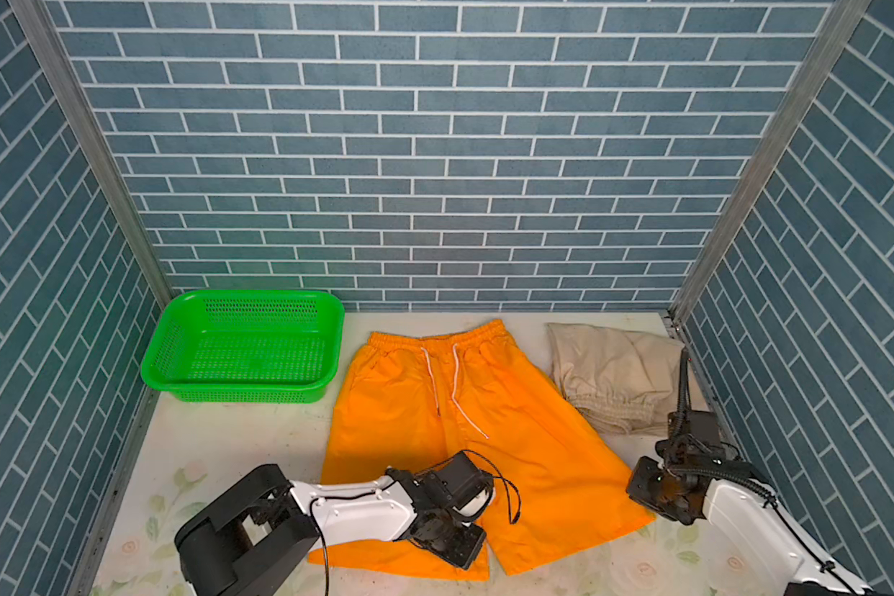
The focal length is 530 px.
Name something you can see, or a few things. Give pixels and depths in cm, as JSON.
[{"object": "green plastic basket", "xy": [217, 346], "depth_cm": 118.2}]
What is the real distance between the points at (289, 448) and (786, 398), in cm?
90.7
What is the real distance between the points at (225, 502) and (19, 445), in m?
0.478
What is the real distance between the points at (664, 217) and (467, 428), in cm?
59.5
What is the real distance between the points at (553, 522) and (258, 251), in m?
0.815
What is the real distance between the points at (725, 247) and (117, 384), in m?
1.282
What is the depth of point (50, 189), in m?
0.859
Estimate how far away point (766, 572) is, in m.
0.497
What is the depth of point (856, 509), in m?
0.785
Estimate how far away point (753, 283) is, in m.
1.020
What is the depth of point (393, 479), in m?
0.656
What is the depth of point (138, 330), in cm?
114.3
